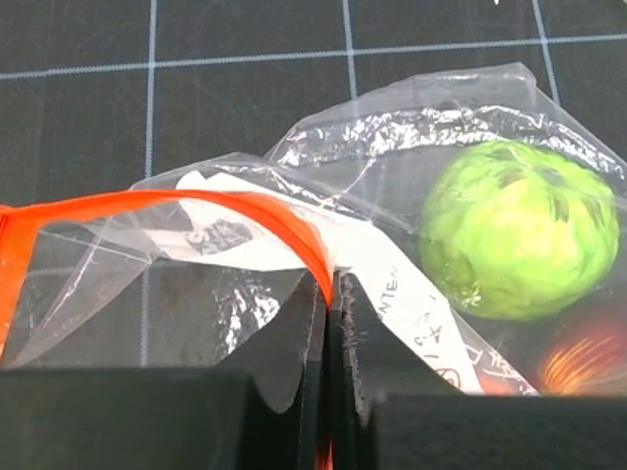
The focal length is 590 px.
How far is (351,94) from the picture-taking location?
29.8 centimetres

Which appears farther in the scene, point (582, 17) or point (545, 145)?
point (582, 17)

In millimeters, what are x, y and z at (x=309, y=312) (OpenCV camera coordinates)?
(-1, 15, 114)

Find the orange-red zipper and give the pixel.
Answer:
[267,212]

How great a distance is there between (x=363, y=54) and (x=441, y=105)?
0.165ft

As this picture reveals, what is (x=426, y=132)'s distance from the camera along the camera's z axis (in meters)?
0.283

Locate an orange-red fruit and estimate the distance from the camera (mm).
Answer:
(591,348), 262 mm

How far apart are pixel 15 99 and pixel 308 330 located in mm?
264

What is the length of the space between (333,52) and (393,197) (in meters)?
0.090

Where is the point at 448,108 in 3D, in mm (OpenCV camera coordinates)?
(68, -64, 289)

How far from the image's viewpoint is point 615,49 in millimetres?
302

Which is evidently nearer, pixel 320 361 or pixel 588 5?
pixel 320 361

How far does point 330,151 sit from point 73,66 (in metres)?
0.144

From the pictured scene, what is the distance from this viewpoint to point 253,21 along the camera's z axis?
31.3 cm

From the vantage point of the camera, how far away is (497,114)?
0.288m

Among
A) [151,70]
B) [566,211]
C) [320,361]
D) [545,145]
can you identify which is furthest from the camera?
[151,70]

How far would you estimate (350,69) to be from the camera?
0.302 metres

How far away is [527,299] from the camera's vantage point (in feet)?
0.832

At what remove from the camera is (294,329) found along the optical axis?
0.345ft
